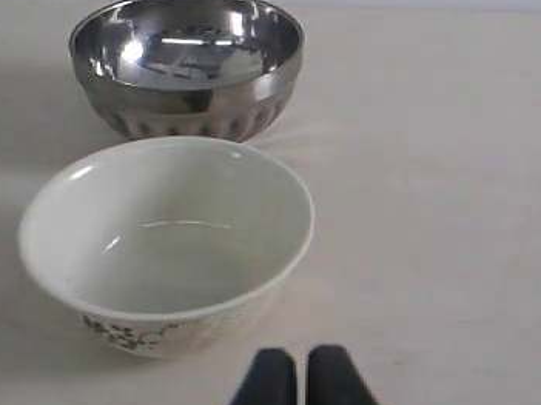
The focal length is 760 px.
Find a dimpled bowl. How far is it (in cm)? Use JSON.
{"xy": [187, 59], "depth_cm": 49.1}
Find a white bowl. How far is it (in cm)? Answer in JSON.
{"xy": [167, 239], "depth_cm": 39.3}
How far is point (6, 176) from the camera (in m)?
0.45
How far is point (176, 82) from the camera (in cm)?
47.6
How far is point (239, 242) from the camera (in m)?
0.39
